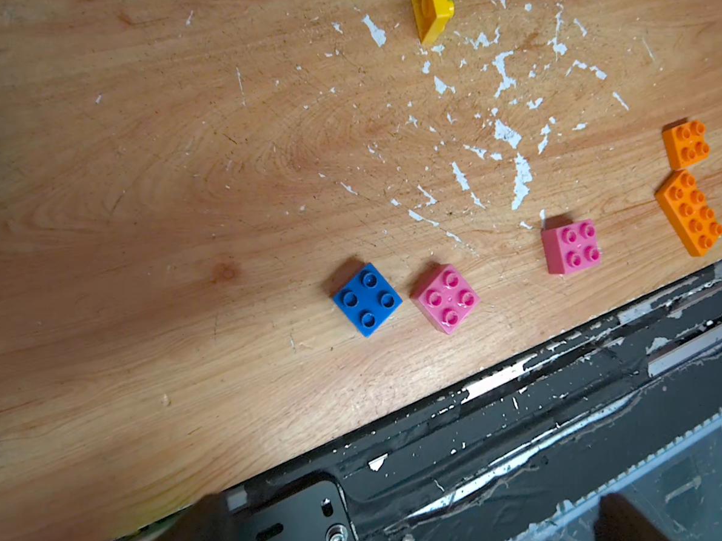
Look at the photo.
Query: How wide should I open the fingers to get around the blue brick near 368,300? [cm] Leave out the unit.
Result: 3.2
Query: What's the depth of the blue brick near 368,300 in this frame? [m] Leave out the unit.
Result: 0.253
